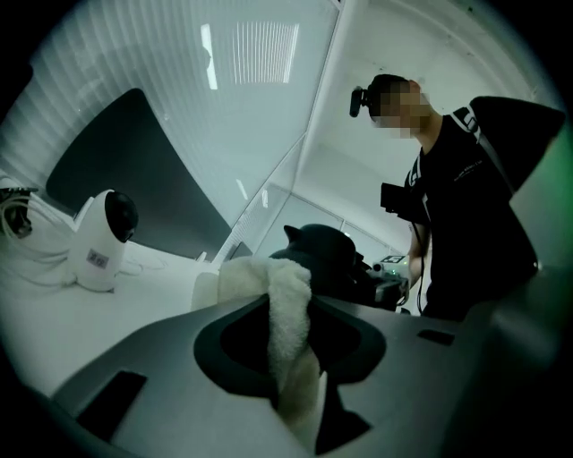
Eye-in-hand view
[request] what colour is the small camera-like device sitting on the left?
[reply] it's white with a black front.
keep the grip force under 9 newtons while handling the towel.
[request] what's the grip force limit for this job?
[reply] the grip force should stay under 9 newtons.
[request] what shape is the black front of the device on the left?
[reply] it's rounded, like a dome.
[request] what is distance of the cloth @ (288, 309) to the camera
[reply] ~0.08 m
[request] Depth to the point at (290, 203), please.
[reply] ~2.22 m
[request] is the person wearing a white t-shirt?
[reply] no, the t-shirt is black
